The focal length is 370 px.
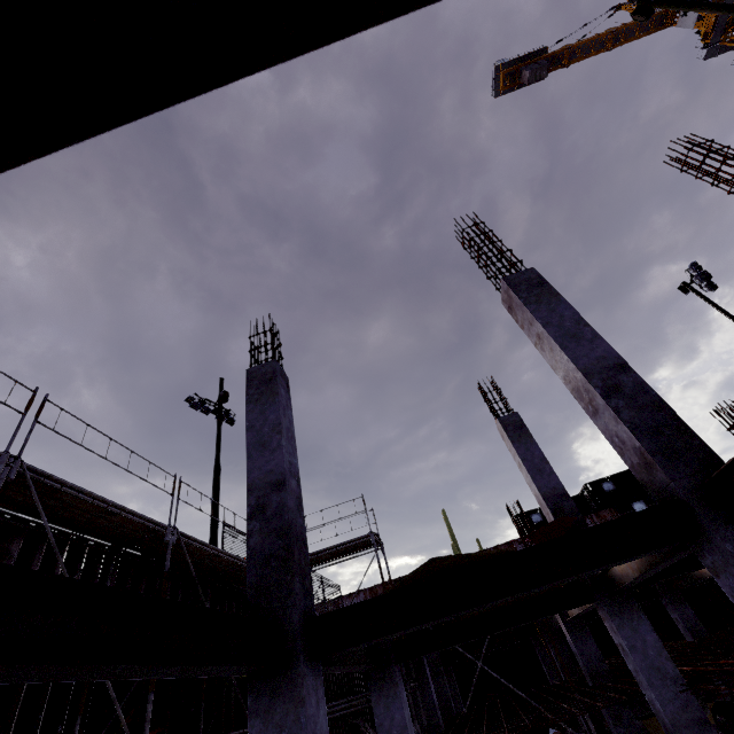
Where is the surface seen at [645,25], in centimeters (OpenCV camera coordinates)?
(3351, -4111, 4422)

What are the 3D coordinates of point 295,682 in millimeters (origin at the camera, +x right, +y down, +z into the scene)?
(-733, 3232, 3754)

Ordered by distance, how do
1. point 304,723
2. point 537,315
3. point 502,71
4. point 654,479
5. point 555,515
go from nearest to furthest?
1. point 304,723
2. point 654,479
3. point 537,315
4. point 555,515
5. point 502,71

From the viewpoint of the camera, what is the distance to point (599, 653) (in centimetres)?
1055

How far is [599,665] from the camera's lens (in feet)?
34.1

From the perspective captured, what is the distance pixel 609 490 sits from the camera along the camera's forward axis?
3059cm

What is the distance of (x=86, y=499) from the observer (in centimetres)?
696

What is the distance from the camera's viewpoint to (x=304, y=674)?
12.5 ft

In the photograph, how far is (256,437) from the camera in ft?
19.1

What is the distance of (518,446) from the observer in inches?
384

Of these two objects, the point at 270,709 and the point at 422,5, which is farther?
the point at 270,709

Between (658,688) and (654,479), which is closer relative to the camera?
(654,479)

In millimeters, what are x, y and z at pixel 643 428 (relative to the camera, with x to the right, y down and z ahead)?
(3346, 741, 4434)

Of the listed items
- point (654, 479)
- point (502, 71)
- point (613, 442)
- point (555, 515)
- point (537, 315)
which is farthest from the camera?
point (502, 71)

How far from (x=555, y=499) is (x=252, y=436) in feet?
23.8

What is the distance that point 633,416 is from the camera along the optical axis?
179 inches

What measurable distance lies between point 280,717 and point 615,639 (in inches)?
283

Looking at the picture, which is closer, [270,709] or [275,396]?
[270,709]

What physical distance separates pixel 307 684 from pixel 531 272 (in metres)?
6.71

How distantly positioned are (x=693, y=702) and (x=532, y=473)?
4495mm

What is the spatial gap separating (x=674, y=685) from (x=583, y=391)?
19.3 feet

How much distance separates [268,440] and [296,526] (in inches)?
54.1

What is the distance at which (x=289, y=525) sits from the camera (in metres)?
4.79
